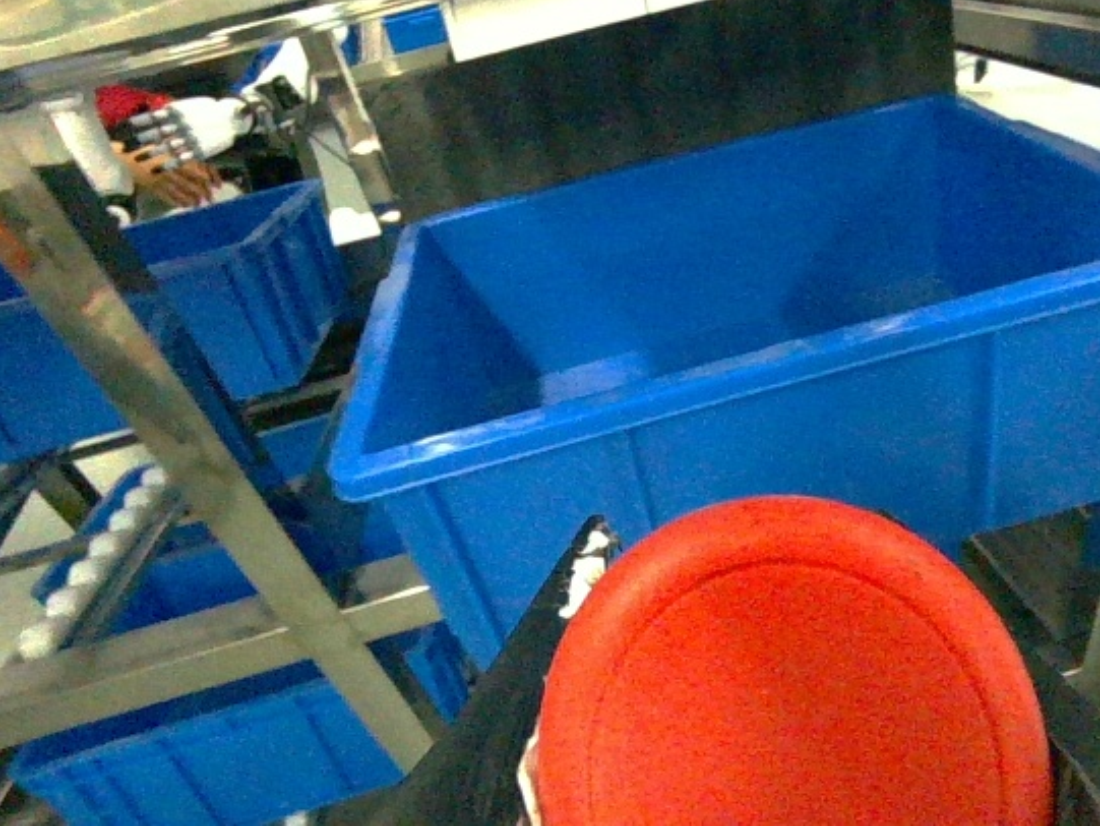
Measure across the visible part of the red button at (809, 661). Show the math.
Actual size ≈ 3.7 cm
Endpoints: (554, 661), (1023, 661)
Size in the image = 1023 - 554 = 469 px
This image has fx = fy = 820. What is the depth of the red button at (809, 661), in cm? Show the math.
Depth = focal length * actual size / size in the image = 820 * 3.7 / 469 = 6.5 cm
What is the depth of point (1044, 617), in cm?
91.3
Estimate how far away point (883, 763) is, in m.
0.063
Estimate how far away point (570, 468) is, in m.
0.386
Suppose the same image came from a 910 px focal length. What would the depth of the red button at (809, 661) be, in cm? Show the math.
Depth = focal length * actual size / size in the image = 910 * 3.7 / 469 = 7.2 cm
